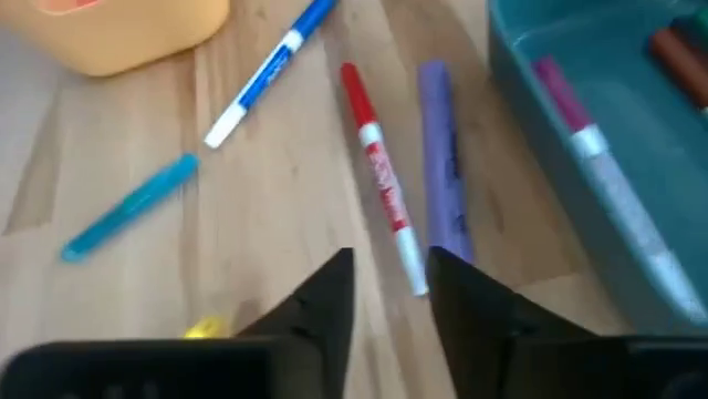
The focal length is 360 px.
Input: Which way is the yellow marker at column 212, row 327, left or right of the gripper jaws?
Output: Hmm, left.
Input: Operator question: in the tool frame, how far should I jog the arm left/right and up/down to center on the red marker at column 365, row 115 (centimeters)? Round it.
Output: The alignment correction needed for the red marker at column 365, row 115 in the gripper frame is 1 cm to the left and 3 cm up.
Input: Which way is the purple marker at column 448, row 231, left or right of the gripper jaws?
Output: Hmm, right.
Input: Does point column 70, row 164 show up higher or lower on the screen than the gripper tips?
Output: Point column 70, row 164 is higher in the picture.
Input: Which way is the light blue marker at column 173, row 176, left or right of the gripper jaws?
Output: Hmm, left.
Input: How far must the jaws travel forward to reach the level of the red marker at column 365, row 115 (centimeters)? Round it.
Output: Looks like 10 cm.
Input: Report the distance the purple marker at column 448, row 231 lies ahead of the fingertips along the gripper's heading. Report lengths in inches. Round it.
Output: 2 in or so.
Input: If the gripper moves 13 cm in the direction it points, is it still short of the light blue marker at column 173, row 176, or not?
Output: nope
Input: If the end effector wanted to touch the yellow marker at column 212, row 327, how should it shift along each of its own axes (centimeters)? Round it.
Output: The gripper should go 8 cm to the left, 6 cm down and 4 cm forward.
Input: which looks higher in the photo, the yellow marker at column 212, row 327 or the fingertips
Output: The fingertips are higher in the photo.
